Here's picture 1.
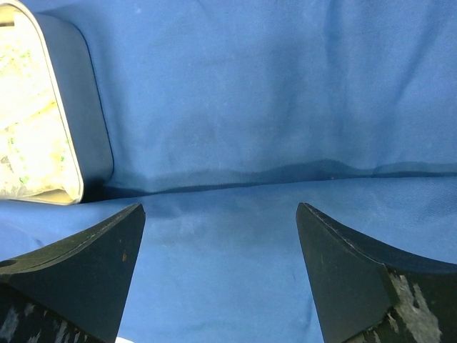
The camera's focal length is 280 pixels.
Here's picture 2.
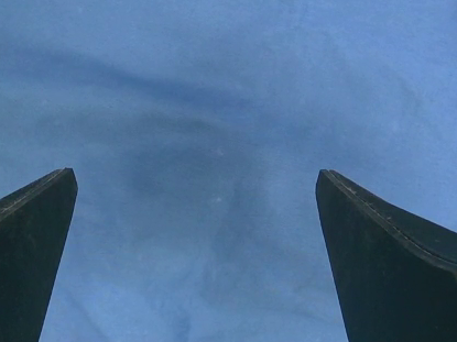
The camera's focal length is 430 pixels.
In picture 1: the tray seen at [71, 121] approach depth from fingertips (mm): 84
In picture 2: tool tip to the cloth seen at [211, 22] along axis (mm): 92
